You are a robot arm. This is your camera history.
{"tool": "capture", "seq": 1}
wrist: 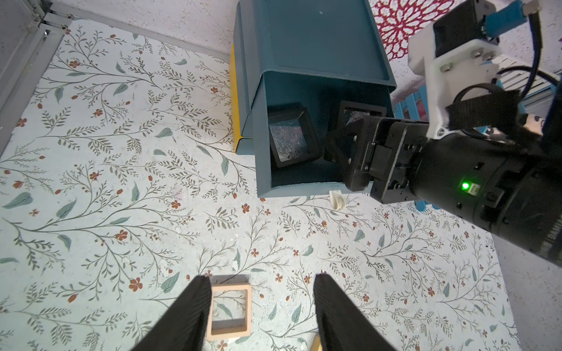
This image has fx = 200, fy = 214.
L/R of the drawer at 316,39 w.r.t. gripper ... Right
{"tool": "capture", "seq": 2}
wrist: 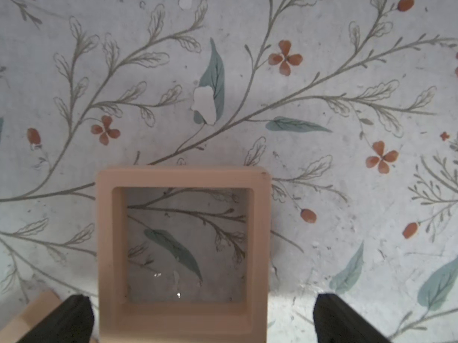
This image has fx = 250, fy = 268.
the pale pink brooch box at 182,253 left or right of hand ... Left
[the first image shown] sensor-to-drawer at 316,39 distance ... 0.248 m
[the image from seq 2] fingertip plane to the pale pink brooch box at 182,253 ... 0.024 m
